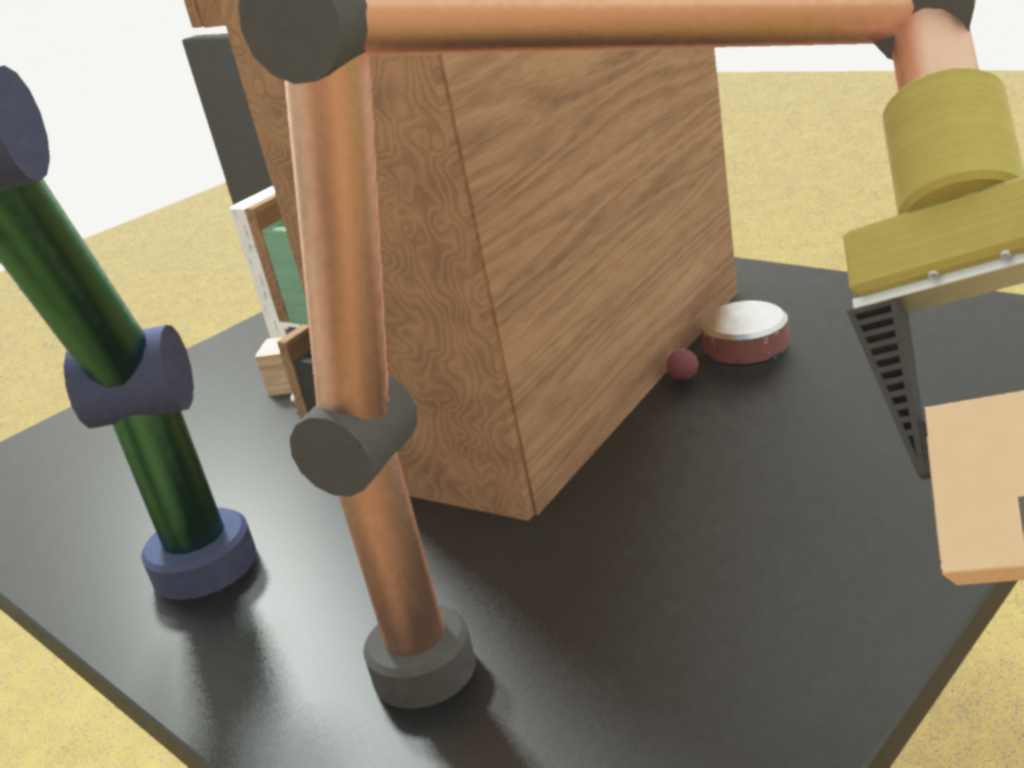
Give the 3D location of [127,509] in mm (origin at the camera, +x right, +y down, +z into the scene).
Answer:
(-368, 120, 1009)

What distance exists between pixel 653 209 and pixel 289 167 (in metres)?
0.35

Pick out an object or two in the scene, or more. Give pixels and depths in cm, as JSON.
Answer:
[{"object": "can", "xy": [745, 333], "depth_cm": 102.1}]

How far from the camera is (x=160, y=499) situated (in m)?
0.83

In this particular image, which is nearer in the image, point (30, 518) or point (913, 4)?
point (913, 4)

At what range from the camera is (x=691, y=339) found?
110.0 centimetres

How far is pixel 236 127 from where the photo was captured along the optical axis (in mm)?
2504

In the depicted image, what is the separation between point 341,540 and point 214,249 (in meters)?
4.12

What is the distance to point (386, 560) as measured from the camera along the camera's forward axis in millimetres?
659

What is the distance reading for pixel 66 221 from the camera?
68.2 cm

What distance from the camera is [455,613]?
725 millimetres

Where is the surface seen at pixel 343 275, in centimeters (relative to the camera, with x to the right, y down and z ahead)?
(-9.0, -5.8, 56.2)

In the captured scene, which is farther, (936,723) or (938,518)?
(936,723)

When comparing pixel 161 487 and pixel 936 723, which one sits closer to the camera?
pixel 161 487

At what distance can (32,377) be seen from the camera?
12.396ft

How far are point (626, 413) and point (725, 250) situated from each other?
10.54 inches

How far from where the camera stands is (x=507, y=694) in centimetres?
69.6

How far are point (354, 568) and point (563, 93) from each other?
16.42 inches
